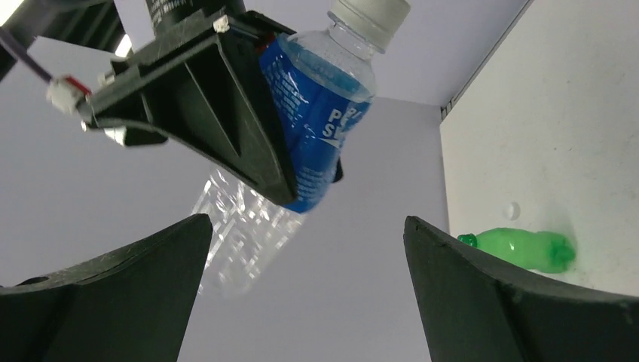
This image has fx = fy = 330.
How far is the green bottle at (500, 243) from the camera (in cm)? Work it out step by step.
Physical size ≈ 16.2 cm
Endpoints: (458, 236), (575, 257)
Size in pixels = √((575 - 458)² + (257 - 236)²) = 119 px
Distance from the camera = focal length · physical size / size in pixels = 330 · 16.2 / 119 = 44.9 cm
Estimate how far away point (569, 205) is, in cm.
47.9
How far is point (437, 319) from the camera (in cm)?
10.9
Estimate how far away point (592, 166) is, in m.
0.45
